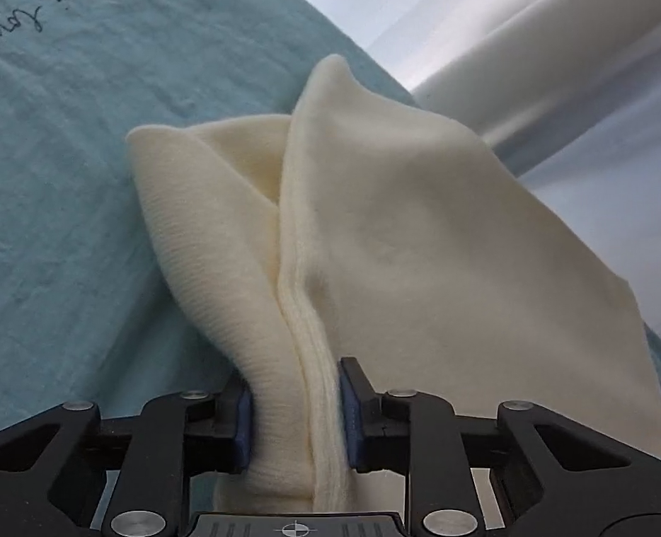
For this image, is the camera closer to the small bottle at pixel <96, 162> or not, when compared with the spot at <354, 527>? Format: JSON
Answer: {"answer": null}
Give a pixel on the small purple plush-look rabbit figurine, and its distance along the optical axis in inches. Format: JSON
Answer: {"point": null, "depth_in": null}
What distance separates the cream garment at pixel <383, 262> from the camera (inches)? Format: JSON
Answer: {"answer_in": 8.4}
